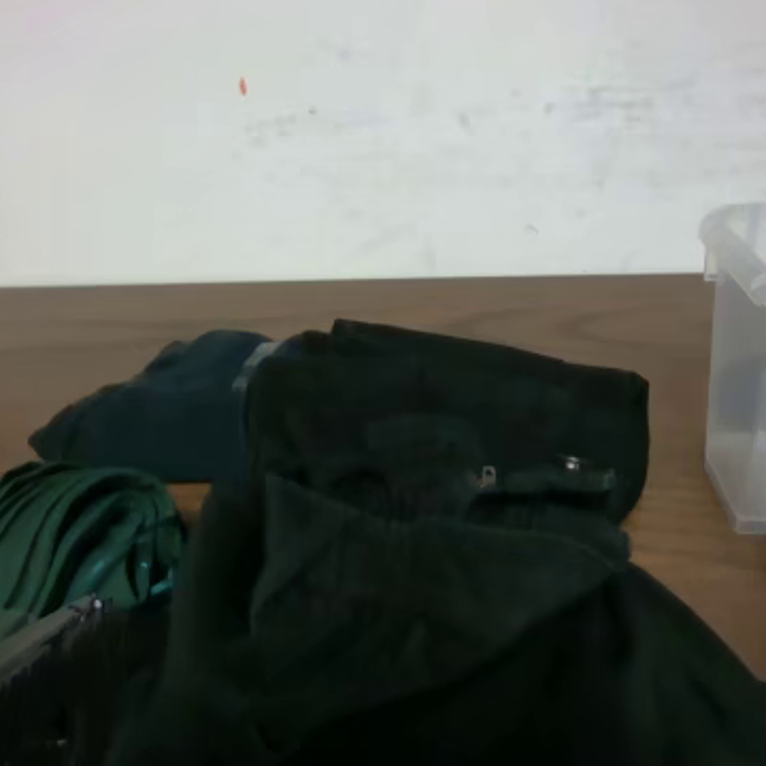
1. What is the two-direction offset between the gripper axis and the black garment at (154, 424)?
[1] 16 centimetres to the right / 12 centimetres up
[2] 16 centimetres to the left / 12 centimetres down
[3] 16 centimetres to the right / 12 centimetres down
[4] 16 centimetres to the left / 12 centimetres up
2
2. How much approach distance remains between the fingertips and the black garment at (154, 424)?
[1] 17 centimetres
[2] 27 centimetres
2
